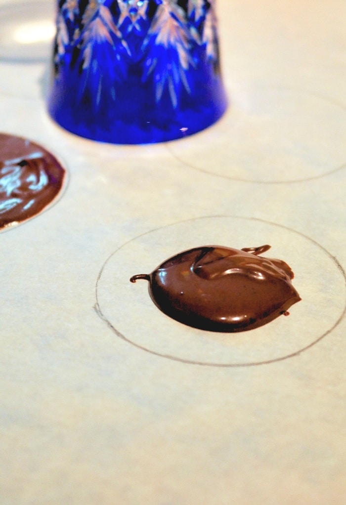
Input: Tell me how far into the scene the glossy dark chocolate located at [222, 288] sits, measured from the camera.
Output: 0.296 metres.
Input: How long would the glossy dark chocolate located at [222, 288] be if I held it up to a ruler?
Output: 0.052 metres.
